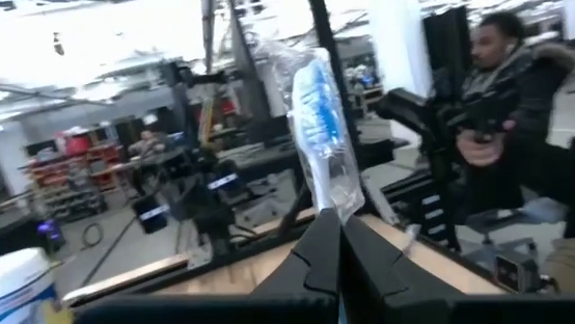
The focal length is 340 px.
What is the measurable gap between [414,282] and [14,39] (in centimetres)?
470.2

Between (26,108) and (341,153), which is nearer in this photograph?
(341,153)

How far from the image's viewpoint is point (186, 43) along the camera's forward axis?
13.259 feet

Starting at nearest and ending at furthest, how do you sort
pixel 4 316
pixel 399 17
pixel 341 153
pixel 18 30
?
pixel 341 153 < pixel 4 316 < pixel 399 17 < pixel 18 30

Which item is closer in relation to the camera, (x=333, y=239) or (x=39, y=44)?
(x=333, y=239)

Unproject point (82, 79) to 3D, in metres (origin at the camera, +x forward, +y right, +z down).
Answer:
(3.818, -2.254, -0.909)

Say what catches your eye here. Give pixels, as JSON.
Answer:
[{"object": "wrapped toothbrush", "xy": [336, 207]}]

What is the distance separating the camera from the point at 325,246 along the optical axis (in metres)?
0.079

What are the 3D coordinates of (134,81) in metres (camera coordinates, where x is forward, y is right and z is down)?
(3.936, -1.743, -0.919)

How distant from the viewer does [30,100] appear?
3.730 m

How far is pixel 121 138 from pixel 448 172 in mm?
3828

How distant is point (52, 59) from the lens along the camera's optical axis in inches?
146.58

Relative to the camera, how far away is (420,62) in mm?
2885

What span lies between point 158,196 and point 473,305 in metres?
0.560

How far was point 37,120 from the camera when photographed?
377.8cm

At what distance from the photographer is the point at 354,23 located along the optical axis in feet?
11.306

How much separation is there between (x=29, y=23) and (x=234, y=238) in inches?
162.42

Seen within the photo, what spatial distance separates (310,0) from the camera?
0.688 meters
